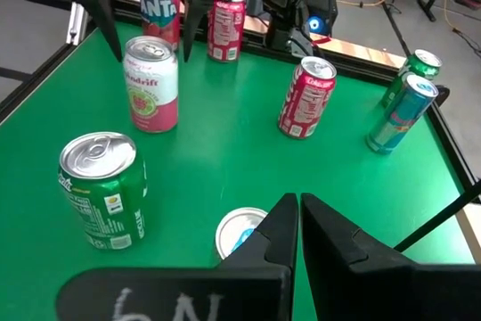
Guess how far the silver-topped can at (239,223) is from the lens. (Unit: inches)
8.7 in

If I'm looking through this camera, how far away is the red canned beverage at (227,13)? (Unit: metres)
0.504 m

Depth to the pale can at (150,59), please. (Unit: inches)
13.3 in

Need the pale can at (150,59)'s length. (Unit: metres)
0.126 m

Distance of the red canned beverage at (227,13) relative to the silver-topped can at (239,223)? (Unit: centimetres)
41.7 cm

